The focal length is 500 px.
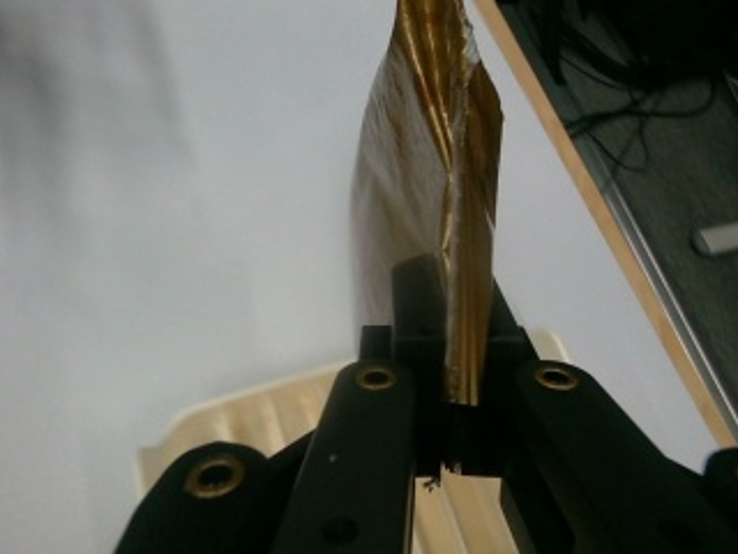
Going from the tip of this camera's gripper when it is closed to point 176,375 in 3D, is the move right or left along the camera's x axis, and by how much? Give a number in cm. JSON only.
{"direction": "left", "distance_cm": 13.9}

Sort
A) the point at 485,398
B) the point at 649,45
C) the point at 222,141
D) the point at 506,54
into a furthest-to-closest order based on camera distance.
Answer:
the point at 649,45
the point at 506,54
the point at 222,141
the point at 485,398

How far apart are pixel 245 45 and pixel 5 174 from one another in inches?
8.75

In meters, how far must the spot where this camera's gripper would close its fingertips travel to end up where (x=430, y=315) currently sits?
0.02

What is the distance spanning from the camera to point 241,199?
39.5 centimetres

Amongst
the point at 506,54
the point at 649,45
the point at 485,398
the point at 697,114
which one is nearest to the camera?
the point at 485,398

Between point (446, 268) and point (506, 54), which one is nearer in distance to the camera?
point (446, 268)

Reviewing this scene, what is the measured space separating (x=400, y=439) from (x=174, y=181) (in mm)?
375

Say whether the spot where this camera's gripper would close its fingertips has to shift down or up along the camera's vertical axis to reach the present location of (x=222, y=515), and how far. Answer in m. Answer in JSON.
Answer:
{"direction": "down", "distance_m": 0.019}

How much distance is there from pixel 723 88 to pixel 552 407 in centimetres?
205.6

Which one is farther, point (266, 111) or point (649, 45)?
point (649, 45)

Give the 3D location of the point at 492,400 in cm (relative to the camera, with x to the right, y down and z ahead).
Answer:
(2.0, 2.0, 8.1)

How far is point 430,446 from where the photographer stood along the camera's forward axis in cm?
8.1

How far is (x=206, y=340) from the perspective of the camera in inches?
13.66

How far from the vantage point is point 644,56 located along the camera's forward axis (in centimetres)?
145.1

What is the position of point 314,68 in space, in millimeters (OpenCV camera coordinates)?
(-50, -193, 464)

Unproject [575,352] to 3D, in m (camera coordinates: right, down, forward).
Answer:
(0.167, 0.061, 0.400)

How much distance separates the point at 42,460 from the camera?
301 mm

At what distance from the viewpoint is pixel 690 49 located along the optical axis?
142.3cm

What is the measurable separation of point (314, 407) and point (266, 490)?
28.0 centimetres

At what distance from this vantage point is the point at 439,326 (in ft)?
0.28

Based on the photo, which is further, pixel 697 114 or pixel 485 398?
pixel 697 114

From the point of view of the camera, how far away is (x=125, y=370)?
1.080 ft

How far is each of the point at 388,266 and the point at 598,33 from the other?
67.20 inches

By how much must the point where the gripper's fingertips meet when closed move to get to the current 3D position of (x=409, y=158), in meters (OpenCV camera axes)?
(-0.005, -0.030, -0.014)

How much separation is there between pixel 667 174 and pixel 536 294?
128.3cm

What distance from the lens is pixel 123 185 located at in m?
0.38
